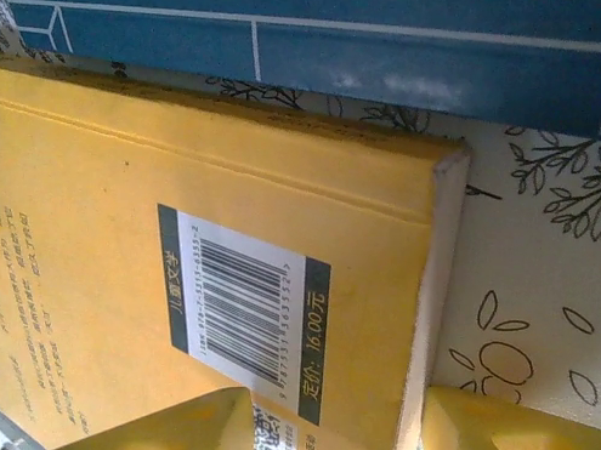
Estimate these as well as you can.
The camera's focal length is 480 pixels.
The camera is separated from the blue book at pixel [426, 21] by 56 mm.
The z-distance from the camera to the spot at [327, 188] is 69 mm.
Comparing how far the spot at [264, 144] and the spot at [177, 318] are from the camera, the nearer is the spot at [264, 144].
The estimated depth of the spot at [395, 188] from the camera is 63 mm.
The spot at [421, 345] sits 75 mm from the camera.
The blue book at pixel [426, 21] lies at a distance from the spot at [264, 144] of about 29 mm.
